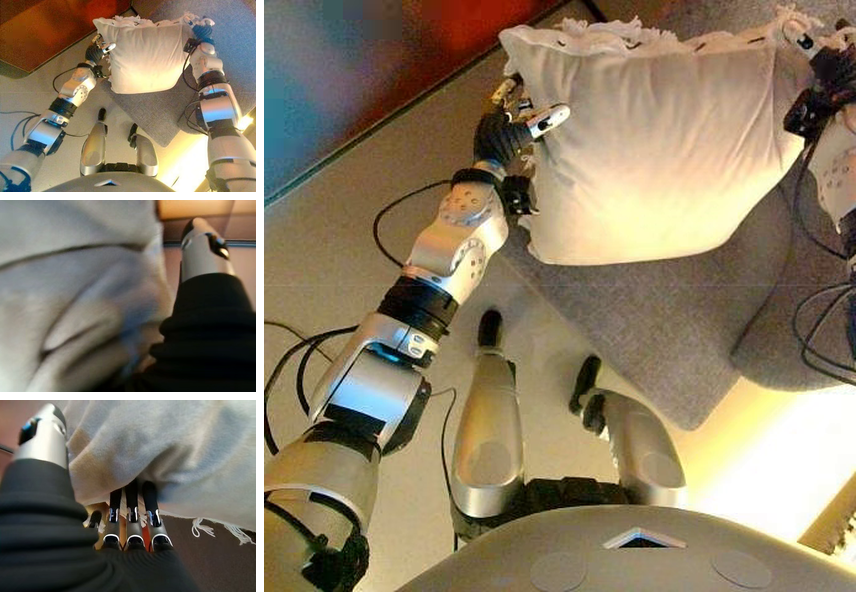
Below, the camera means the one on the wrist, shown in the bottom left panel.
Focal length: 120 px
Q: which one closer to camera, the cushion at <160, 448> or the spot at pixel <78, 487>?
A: That's the cushion at <160, 448>.
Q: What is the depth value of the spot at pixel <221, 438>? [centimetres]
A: It's about 9.4 cm away.
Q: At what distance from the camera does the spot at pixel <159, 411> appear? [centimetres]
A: It's roughly 8.5 cm from the lens.
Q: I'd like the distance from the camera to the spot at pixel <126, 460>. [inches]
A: It's about 3.9 in away.
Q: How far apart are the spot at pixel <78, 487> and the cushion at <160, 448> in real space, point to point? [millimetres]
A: Around 80 mm.
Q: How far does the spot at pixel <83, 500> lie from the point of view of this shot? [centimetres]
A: I'd estimate 13.5 cm.
